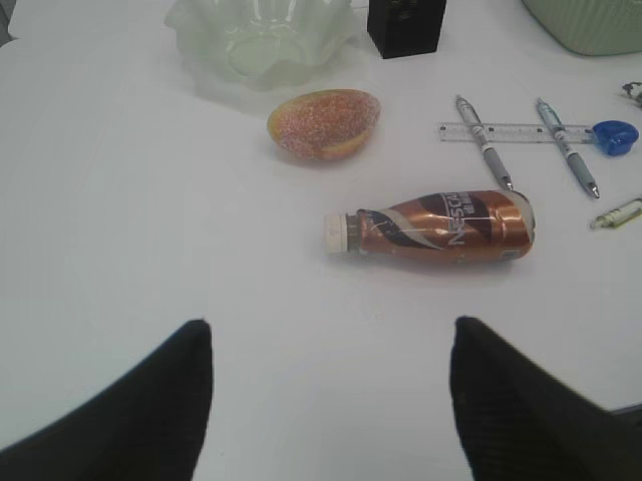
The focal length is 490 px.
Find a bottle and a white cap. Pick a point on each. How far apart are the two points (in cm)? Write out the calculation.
Bottle: at (485, 225), depth ≈ 38.5 cm
White cap: at (335, 222), depth ≈ 40.1 cm
Difference across the image ≈ 11.6 cm
Depth difference = 40.1 − 38.5 = 1.6 cm
Straight-line distance = √(difference across the image² + depth difference²) = √(11.6² + 1.6²) = 11.7 cm
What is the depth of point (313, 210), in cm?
45.7
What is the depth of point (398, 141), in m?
0.517
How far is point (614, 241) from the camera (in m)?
0.439
